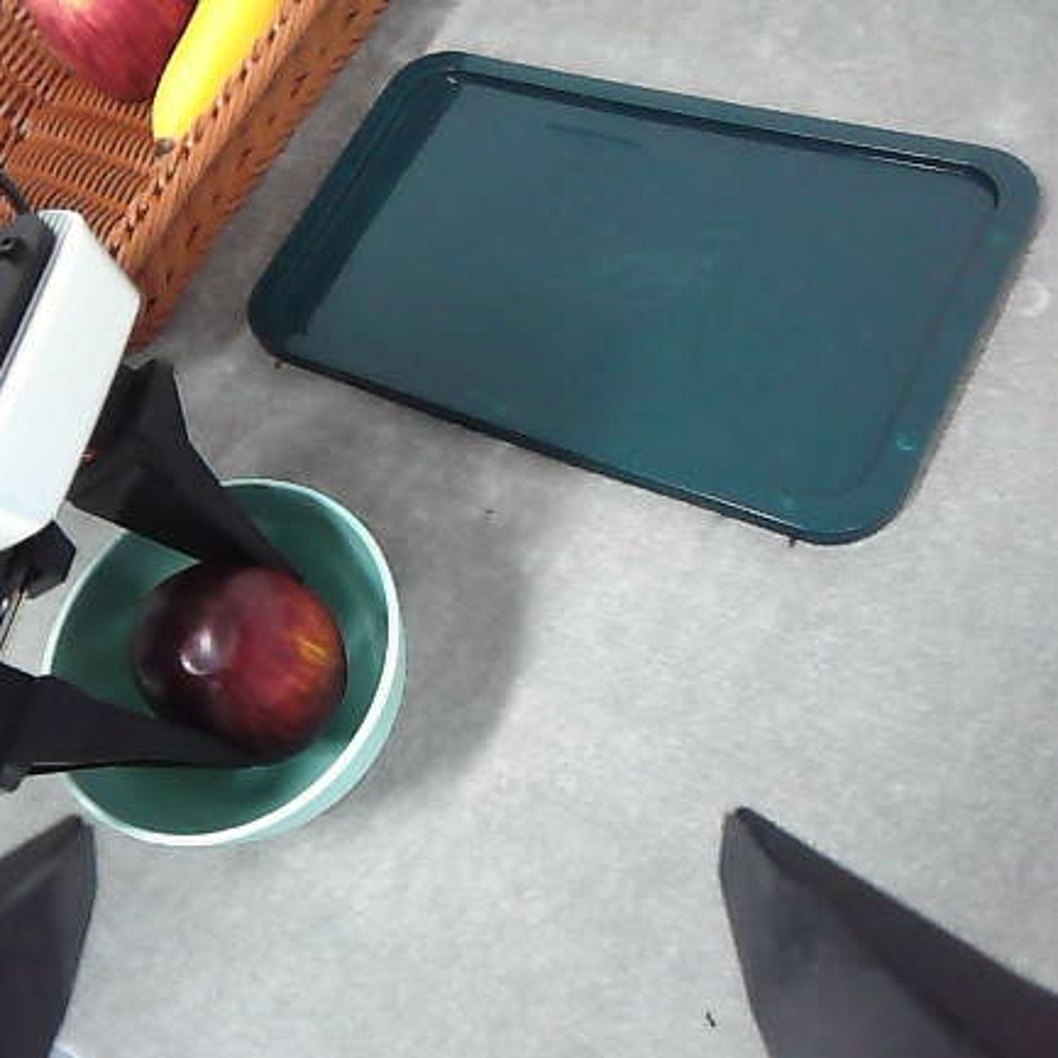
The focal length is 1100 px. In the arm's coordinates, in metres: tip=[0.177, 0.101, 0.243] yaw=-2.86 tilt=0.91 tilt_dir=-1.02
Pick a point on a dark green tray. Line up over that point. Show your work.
Dark green tray: pixel (682, 294)
Going straight down, the gripper lands at: (658, 1054)
Gap right in the image: about 0.035 m
Gap up in the image: about 0.256 m
Image right, in the arm's axes = (cos(yaw), sin(yaw)) = (cos(-2.86), sin(-2.86)) = (-0.961, -0.278)
Image up, in the arm's axes = (-sin(yaw), cos(yaw)) = (0.278, -0.961)
Move = gap right * image right + gap up * image up = 0.035 * (-0.961, -0.278) + 0.256 * (0.278, -0.961) = (0.038, -0.256) m
Goal = tip + move = (0.177, 0.101) + (0.038, -0.256) = (0.215, -0.155) m
Length of the move = sqrt(0.038^2 + (-0.256)^2) = 0.259 m
Already lined up (within 0.02 m)? 0.259 >= 0.02, so no
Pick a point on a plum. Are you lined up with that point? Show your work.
Plum: pixel (245, 656)
Going straight down, the gripper lands at: (658, 1054)
Gap right in the image: about -0.098 m
Gap up in the image: about 0.100 m
Image right, in the arm's axes = (cos(yaw), sin(yaw)) = (cos(-2.86), sin(-2.86)) = (-0.961, -0.278)
Image up, in the arm's axes = (-sin(yaw), cos(yaw)) = (0.278, -0.961)
Move = gap right * image right + gap up * image up = -0.098 * (-0.961, -0.278) + 0.100 * (0.278, -0.961) = (0.122, -0.069) m
Goal = tip + move = (0.177, 0.101) + (0.122, -0.069) = (0.299, 0.032) m
Length of the move = sqrt(0.122^2 + (-0.069)^2) = 0.140 m
Lined up (within 0.02 m)? 0.140 >= 0.02, so no
